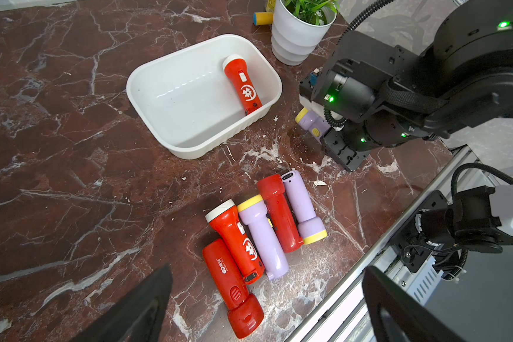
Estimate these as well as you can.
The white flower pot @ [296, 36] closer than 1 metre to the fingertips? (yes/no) Yes
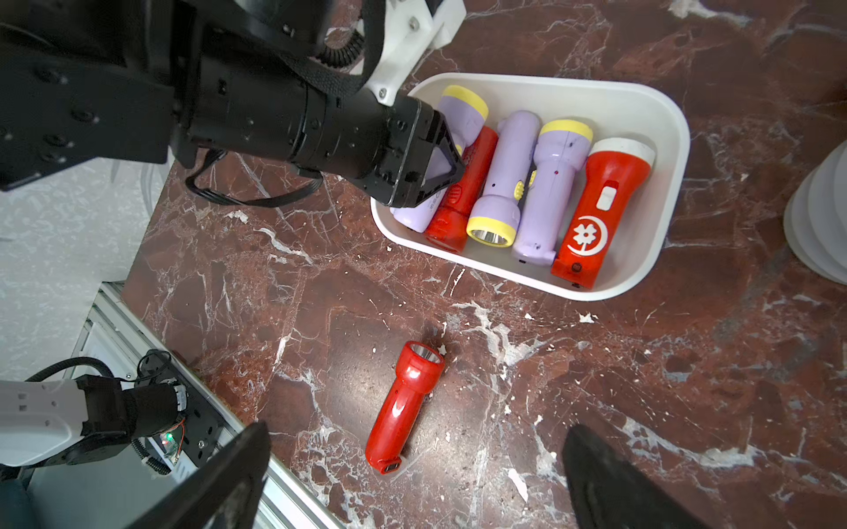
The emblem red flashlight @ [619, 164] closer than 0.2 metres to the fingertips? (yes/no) No
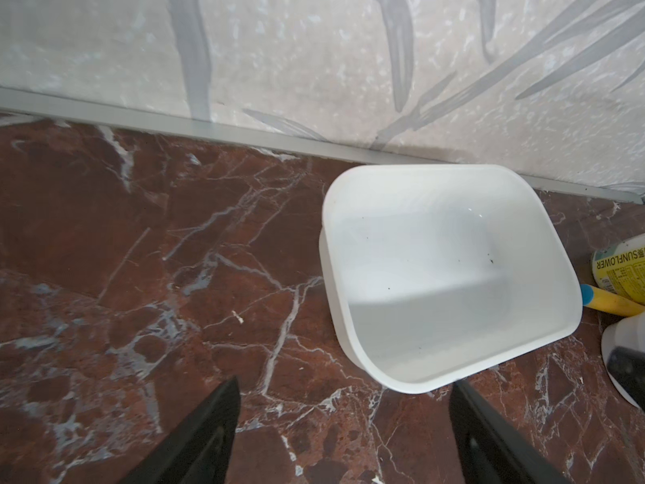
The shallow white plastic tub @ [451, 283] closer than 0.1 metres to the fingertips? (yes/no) No
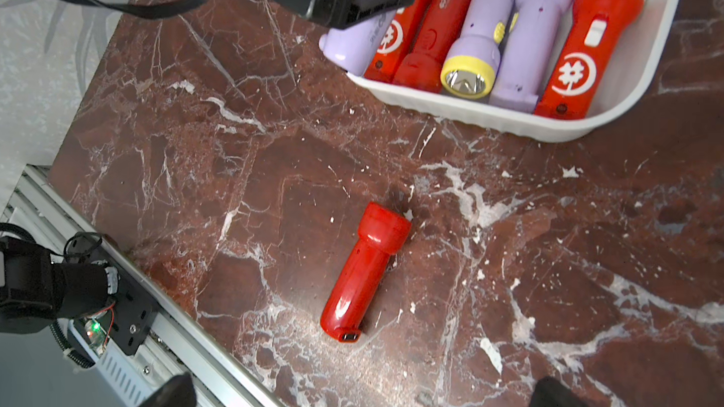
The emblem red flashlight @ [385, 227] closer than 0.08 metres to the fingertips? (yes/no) No
